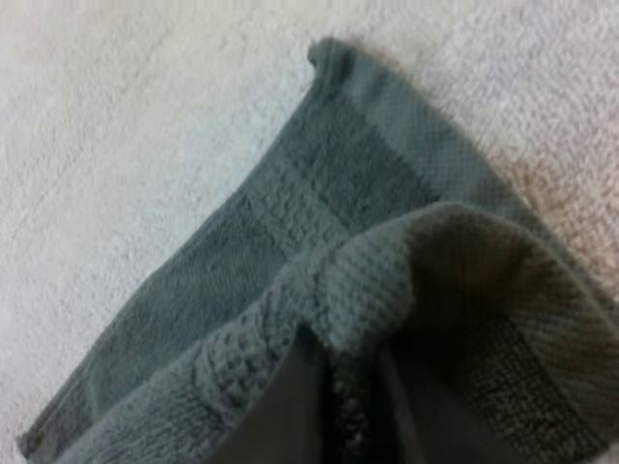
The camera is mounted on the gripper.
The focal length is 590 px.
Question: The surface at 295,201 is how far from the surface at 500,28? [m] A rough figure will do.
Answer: 0.08 m

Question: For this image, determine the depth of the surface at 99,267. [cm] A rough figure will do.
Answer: 28 cm

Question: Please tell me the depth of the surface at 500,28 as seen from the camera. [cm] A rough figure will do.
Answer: 17 cm

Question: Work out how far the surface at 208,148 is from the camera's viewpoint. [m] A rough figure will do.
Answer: 0.24 m

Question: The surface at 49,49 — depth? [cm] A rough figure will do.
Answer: 31 cm

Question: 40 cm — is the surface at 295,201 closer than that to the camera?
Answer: Yes

